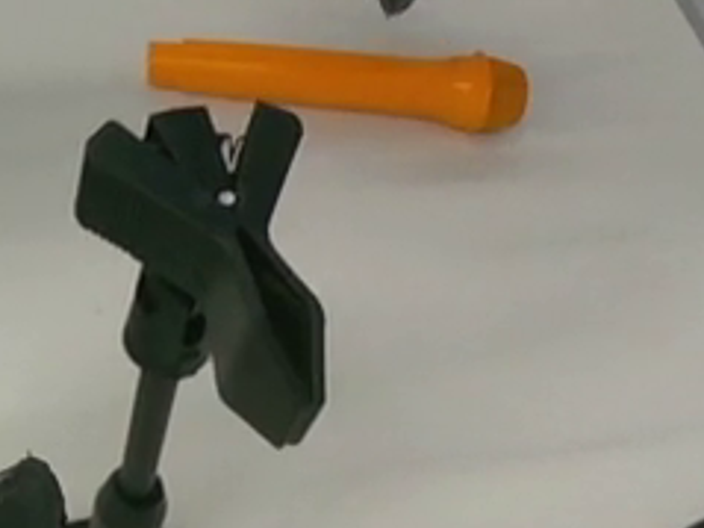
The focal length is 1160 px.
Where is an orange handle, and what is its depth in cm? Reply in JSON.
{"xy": [469, 92], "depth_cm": 71.0}
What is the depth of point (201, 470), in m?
0.555
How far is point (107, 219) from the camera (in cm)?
26.1
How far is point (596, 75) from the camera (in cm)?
81.8
